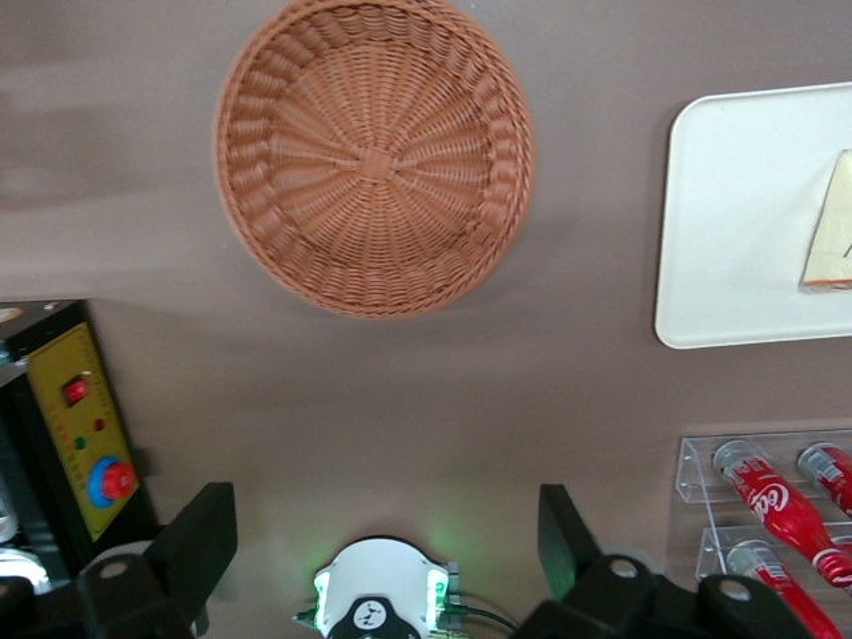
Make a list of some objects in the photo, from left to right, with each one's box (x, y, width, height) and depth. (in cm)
1. black yellow machine: [0, 301, 158, 290]; 54.3 cm
2. round wicker basket: [216, 0, 318, 318]; 50.5 cm
3. white rectangular tray: [656, 83, 196, 266]; 51.9 cm
4. clear acrylic rack: [666, 429, 186, 210]; 69.6 cm
5. red soda bottle: [712, 441, 140, 147]; 55.3 cm
6. red soda bottle: [727, 540, 116, 99]; 62.3 cm

